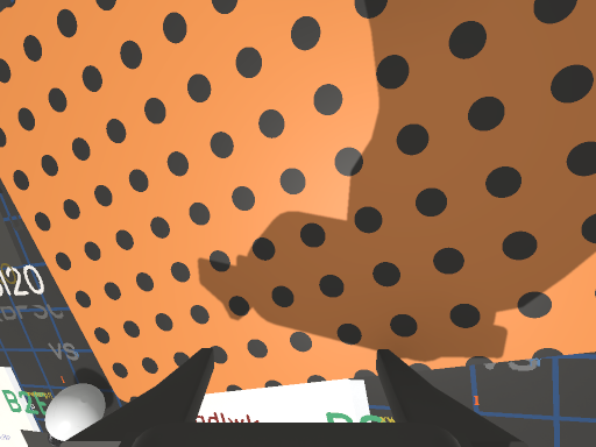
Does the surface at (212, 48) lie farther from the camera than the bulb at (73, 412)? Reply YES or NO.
NO
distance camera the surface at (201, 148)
Around 14.7 cm
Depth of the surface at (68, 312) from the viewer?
Around 20.5 cm
